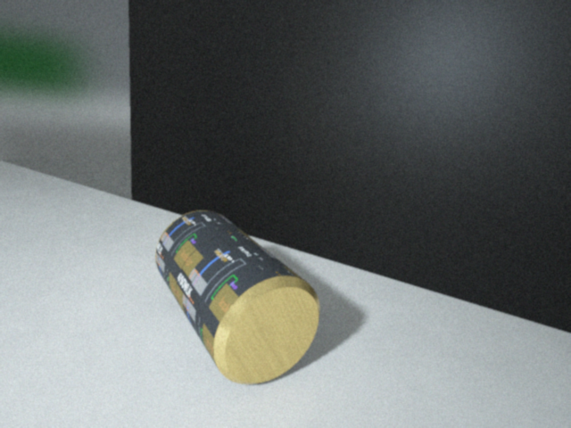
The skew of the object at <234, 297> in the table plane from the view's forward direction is 34 degrees.
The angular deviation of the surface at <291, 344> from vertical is 0 degrees.
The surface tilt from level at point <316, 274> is 0 degrees.
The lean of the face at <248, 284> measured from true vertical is 65 degrees.
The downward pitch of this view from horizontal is 18 degrees.
